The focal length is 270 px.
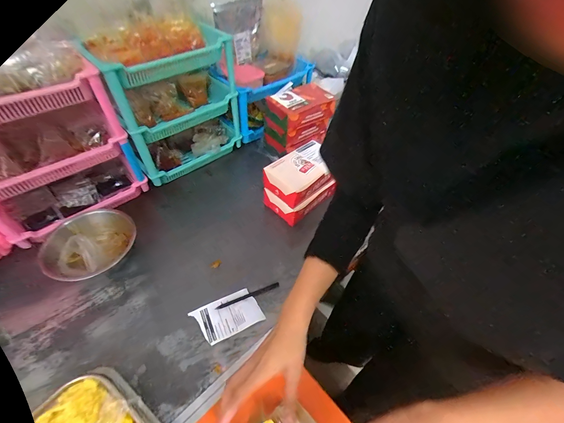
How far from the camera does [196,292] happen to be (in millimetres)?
571

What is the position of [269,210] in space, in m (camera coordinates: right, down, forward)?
(-0.034, -0.002, 0.732)

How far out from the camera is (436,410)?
0.984ft

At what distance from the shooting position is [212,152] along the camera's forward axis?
81.9cm

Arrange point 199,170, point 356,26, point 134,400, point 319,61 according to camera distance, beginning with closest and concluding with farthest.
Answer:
1. point 134,400
2. point 199,170
3. point 319,61
4. point 356,26

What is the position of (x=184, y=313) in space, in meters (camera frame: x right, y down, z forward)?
(-0.196, 0.206, 0.539)

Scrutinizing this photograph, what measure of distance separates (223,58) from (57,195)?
55.9 cm

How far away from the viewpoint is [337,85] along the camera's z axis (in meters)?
1.017

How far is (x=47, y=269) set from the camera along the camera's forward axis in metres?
0.514

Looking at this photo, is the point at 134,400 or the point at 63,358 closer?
the point at 134,400

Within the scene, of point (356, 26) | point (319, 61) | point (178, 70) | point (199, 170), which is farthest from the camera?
point (356, 26)

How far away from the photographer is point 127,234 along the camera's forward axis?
25.05 inches

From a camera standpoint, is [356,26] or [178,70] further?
[356,26]

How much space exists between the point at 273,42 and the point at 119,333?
973mm

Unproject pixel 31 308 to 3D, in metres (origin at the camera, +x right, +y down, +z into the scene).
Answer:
(-0.514, 0.200, 0.548)

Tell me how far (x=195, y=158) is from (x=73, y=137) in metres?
0.293

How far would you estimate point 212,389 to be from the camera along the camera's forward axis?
458 mm

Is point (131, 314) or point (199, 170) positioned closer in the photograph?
point (131, 314)

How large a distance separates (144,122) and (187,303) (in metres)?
0.488

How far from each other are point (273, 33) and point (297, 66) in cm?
12.4

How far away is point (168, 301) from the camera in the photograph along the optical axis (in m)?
0.553

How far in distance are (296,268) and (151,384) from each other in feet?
1.133

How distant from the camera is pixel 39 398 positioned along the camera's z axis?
0.438m
